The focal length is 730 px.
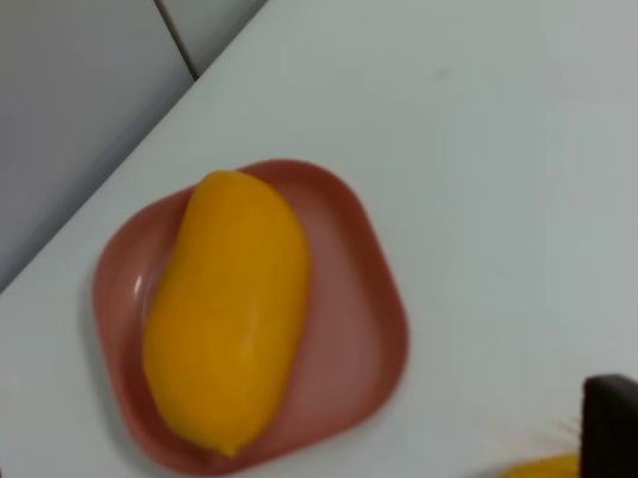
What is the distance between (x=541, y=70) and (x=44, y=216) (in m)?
0.29

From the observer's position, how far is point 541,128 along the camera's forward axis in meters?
0.38

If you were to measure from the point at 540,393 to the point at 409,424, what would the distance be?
62 millimetres

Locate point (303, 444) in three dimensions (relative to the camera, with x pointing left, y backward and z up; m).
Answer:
(0.007, -0.344, -0.096)

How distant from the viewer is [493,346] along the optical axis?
1.164 ft

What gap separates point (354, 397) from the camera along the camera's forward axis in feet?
1.15

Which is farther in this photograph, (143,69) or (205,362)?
(143,69)

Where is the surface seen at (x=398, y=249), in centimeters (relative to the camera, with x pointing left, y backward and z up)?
(-4.0, -37.2, -0.6)

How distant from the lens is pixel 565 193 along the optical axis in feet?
1.22

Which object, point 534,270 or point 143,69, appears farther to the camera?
point 143,69

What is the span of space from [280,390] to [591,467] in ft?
0.75

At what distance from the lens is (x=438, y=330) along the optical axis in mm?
359

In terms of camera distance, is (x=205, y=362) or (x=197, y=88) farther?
(x=197, y=88)

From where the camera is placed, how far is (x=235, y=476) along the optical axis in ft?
1.14

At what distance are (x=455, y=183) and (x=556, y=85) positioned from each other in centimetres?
7.5

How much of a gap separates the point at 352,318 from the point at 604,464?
0.25m

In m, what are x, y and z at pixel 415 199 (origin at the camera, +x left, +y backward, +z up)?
(-0.050, -0.379, 0.021)

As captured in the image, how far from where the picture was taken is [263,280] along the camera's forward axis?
33.2 centimetres

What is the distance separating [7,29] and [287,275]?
0.18 metres

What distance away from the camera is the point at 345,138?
392 mm

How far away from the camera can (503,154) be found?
1.253 ft
